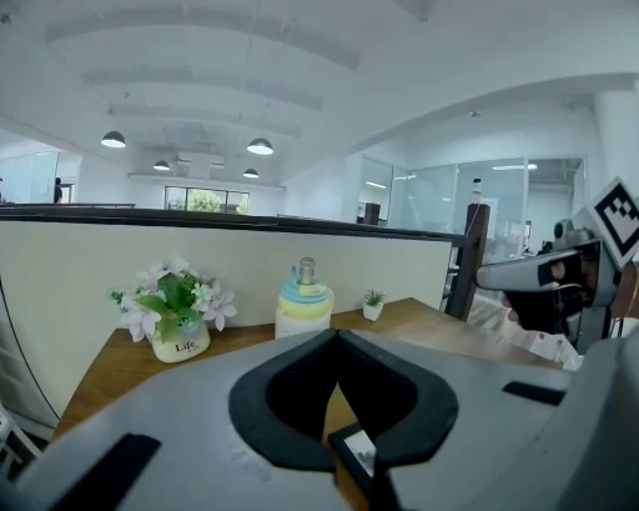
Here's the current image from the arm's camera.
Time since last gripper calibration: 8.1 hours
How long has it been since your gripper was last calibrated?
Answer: 8.1 hours.
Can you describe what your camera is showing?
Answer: My gripper is pointed over a wooden table with flowers, a colourful container and a small plant set against a partition, in a bright office with glass walls and hanging lamps.
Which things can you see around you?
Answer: I can see a vase of flowers, a small potted plant, a yellow, blue and white container, a wooden table, a partition, hanging lamps and another robotic arm with a patterned marker.
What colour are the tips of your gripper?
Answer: Black.
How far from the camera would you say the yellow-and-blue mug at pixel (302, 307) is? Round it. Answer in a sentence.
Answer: The depth at the yellow-and-blue mug at pixel (302, 307) is 0.3m.
